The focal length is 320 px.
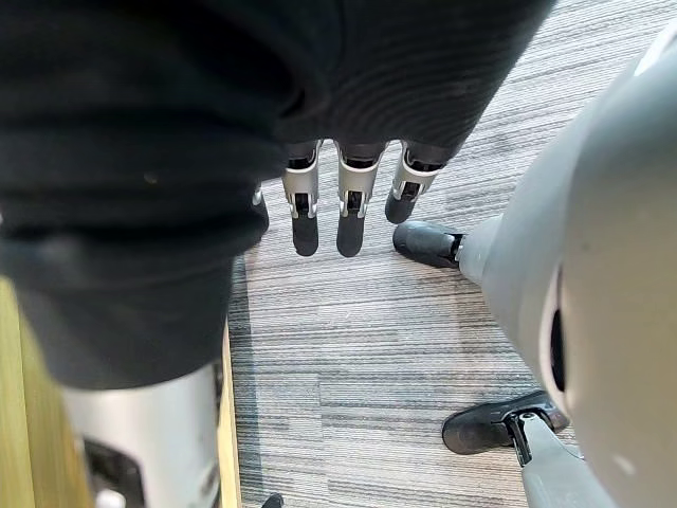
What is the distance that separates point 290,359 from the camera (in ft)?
2.04

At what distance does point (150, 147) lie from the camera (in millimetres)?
40

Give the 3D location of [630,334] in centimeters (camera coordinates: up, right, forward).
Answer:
(-1.6, 6.7, 7.0)

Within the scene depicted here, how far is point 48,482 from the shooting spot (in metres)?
0.32

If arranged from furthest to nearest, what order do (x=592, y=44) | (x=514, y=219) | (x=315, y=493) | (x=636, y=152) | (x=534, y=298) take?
(x=315, y=493)
(x=592, y=44)
(x=514, y=219)
(x=534, y=298)
(x=636, y=152)

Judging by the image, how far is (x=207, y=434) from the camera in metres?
0.06

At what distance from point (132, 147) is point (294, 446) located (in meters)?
0.68

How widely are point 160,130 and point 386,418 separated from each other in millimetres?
599

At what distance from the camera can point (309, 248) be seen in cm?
17.7

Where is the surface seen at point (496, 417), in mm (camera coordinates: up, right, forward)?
(-227, 250, 474)

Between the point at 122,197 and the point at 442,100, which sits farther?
the point at 442,100

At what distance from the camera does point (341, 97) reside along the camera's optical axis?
65 millimetres

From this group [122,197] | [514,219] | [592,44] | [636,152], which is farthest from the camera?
[592,44]

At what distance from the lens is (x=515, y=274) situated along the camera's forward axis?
13.4cm

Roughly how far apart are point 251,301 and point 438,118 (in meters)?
0.61

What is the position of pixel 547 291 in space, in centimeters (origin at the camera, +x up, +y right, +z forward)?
(-0.9, 7.0, 10.2)

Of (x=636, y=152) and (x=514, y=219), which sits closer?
(x=636, y=152)

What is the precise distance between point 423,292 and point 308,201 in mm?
435

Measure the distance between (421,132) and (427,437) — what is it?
570 millimetres

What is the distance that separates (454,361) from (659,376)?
48.2 cm

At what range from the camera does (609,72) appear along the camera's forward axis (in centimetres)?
45.0

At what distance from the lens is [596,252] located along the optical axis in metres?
0.07

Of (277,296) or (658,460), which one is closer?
(658,460)
